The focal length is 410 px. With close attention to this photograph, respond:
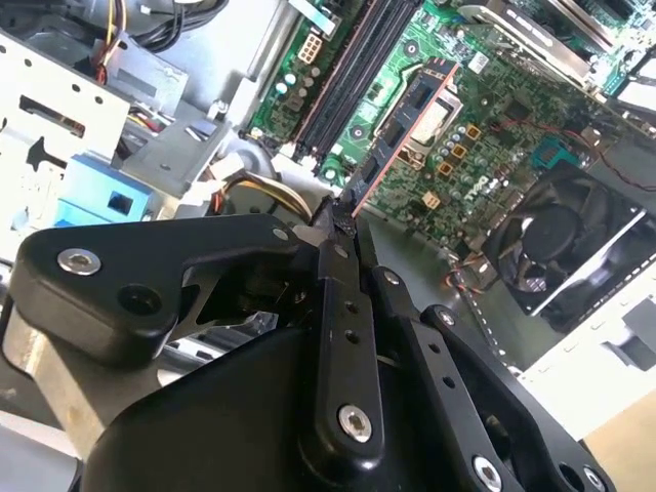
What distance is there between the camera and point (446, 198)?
1.219ft

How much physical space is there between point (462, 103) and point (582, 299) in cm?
17.7

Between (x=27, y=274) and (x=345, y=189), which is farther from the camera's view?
(x=345, y=189)

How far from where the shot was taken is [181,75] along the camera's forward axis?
27.5 centimetres

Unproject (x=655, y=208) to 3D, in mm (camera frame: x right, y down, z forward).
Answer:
(202, -23, 246)

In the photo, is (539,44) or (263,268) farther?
(539,44)

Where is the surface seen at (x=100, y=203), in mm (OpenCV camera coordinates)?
(-113, -21, 202)

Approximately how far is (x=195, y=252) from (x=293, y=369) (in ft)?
0.10

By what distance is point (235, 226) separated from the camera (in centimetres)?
10.2

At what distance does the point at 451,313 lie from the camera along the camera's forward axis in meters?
0.12

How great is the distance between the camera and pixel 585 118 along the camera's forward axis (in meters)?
0.33

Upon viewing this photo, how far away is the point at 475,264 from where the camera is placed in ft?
1.21

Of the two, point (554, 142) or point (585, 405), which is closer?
point (554, 142)

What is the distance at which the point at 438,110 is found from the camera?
328 millimetres

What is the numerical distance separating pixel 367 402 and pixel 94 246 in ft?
0.19

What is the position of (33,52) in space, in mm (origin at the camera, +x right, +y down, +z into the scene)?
(-128, -84, 175)

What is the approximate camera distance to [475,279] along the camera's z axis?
362 mm

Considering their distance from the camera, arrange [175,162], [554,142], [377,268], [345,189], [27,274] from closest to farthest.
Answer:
[27,274] < [377,268] < [345,189] < [175,162] < [554,142]

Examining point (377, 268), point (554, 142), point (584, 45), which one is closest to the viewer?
point (377, 268)

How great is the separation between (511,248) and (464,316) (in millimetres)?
64

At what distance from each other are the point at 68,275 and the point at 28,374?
2.2 centimetres

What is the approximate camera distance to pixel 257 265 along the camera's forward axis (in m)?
0.10
